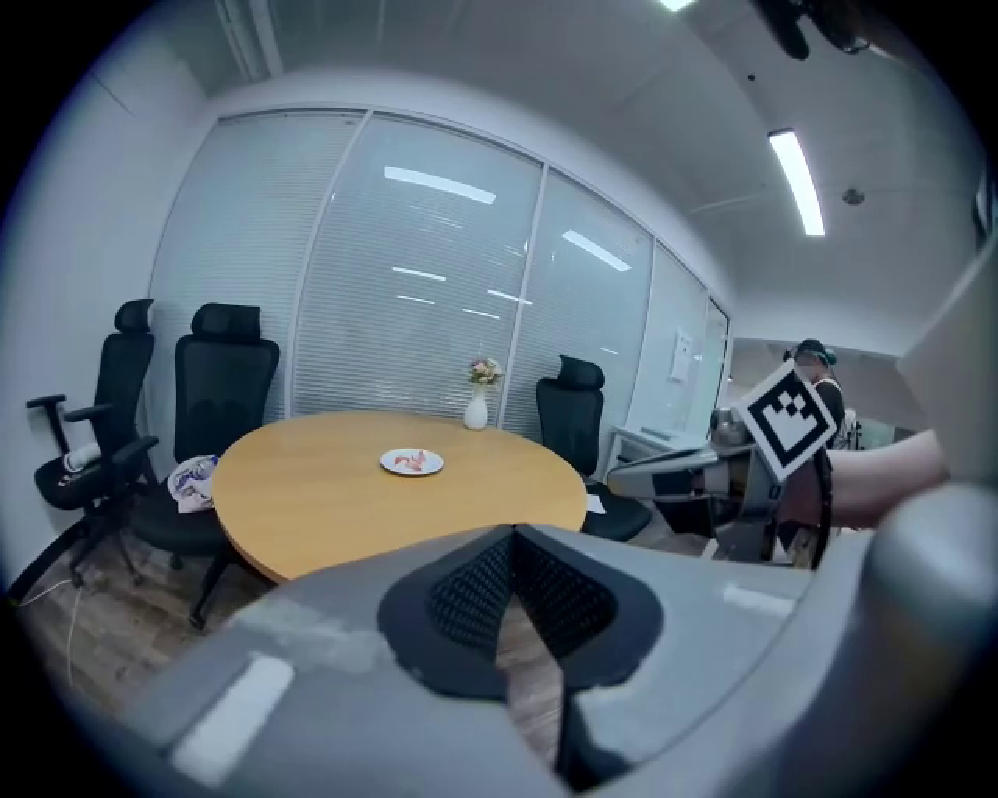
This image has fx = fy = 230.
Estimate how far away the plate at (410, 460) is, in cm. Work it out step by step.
True size ≈ 15.1 cm
Edge pixels: (381, 462), (443, 462)
Apparent size = 443 - 381 = 62 px
Depth = focal length * true size / apparent size = 230 * 15.1 / 62 = 56.0 cm
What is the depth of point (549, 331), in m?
1.305
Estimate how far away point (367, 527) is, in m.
0.303
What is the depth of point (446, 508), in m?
0.402
